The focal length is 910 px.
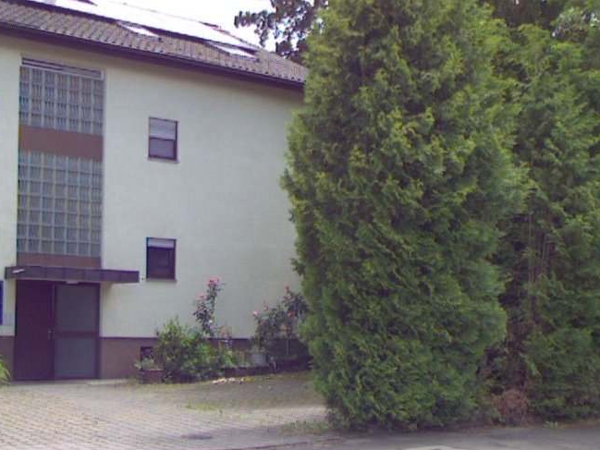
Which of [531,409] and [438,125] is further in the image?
[531,409]

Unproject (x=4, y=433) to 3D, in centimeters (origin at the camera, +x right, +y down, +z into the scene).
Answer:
(-358, 244, 1055)

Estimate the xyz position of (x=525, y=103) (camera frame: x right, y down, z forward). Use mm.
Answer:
(3363, -1748, 14965)

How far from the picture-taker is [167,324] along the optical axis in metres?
20.3

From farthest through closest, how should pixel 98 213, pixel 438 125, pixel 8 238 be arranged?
pixel 98 213
pixel 8 238
pixel 438 125

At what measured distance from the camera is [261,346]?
2147 cm

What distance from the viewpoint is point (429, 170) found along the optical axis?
12287 millimetres

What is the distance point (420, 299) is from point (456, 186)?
1.49 m

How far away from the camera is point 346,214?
41.9 feet

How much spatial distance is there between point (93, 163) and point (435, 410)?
11032mm

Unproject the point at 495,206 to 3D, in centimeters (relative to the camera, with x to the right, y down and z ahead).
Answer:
(259, -21, 1311)

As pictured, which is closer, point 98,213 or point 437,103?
point 437,103

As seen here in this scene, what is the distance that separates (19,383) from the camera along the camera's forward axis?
1676cm

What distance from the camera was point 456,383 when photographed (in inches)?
512

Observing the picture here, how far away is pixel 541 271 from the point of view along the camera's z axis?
14.8 meters

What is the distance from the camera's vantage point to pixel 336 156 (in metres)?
12.8

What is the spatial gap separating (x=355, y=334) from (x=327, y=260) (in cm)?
102

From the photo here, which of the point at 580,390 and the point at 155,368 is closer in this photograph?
the point at 580,390

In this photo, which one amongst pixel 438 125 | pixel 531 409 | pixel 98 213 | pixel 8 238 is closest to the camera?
pixel 438 125

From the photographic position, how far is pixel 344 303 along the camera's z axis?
12.5 m

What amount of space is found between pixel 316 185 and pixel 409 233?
4.66 feet

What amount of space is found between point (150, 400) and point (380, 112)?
6221mm

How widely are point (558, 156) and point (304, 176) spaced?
14.0 feet
